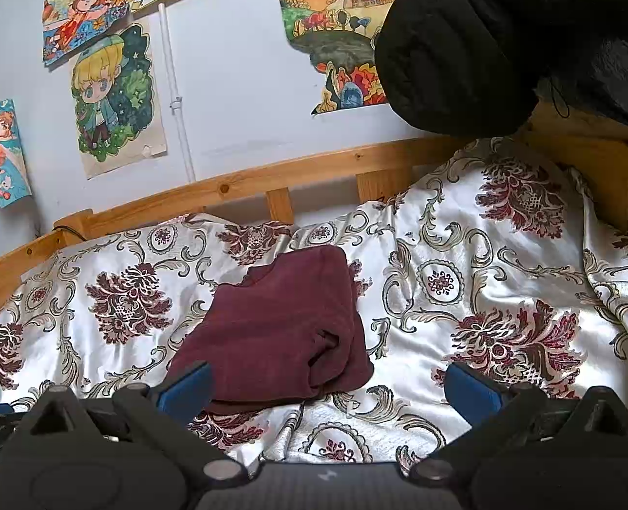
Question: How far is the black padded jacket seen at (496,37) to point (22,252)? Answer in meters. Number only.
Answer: 0.966

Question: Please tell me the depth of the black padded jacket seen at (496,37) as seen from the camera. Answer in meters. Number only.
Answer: 0.367

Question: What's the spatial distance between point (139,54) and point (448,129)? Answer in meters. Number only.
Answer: 0.744

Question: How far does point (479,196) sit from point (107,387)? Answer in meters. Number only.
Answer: 0.625

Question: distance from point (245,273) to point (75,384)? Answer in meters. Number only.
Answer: 0.358

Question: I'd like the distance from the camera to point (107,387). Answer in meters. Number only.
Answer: 0.421

